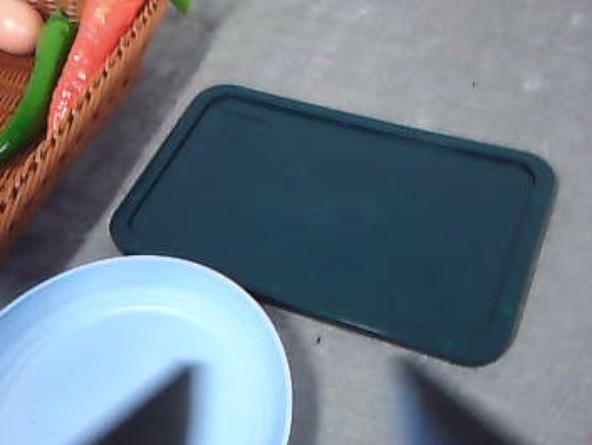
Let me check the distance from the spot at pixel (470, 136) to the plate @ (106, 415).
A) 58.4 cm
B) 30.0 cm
B

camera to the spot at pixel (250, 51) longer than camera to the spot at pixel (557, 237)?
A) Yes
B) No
A

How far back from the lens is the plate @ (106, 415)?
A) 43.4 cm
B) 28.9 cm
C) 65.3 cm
A

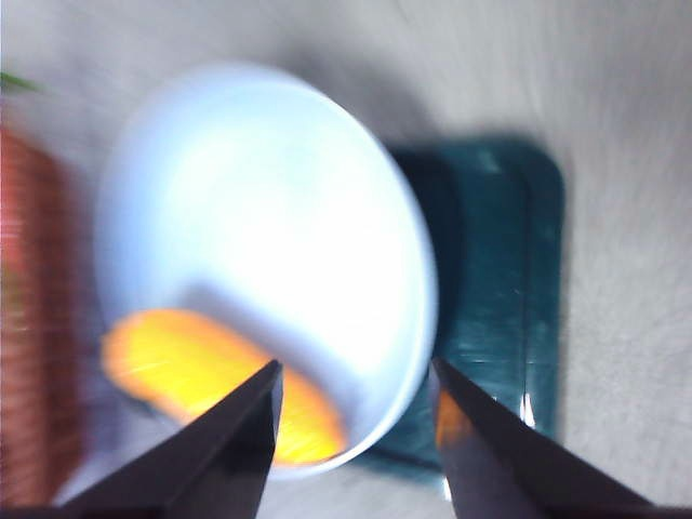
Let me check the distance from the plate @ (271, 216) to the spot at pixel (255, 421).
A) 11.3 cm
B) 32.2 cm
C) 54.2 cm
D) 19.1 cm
D

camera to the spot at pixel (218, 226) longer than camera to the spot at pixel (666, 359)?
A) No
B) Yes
B

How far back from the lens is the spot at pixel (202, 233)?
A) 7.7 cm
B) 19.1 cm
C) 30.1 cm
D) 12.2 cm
C

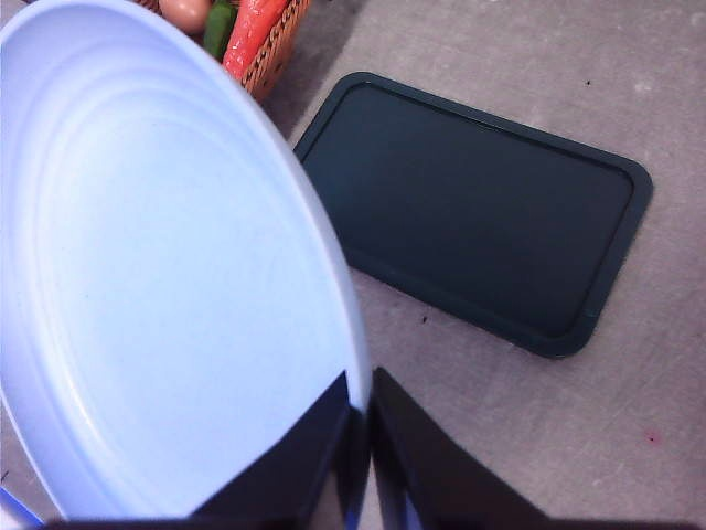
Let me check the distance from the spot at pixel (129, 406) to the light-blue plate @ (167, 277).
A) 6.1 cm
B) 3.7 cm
A

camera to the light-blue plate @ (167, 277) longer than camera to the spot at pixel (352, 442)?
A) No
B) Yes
B

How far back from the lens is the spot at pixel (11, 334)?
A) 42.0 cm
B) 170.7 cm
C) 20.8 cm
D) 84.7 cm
C

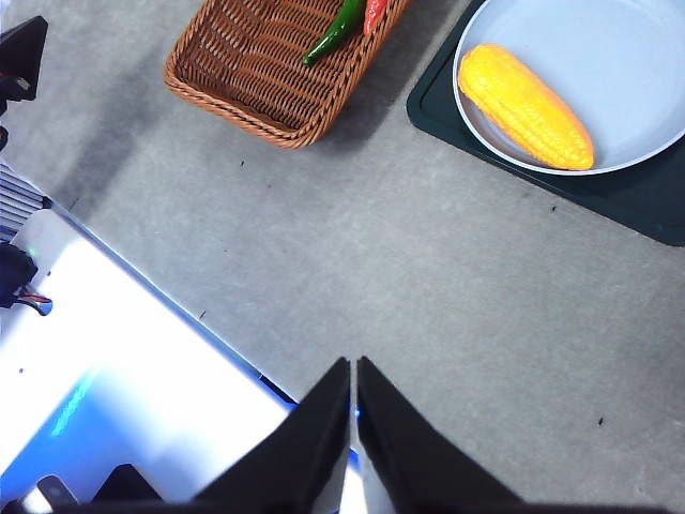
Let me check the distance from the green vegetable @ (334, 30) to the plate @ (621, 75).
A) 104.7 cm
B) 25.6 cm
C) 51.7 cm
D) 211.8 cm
B

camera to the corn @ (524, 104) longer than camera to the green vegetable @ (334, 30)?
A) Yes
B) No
B

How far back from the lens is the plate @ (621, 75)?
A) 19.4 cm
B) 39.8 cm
B

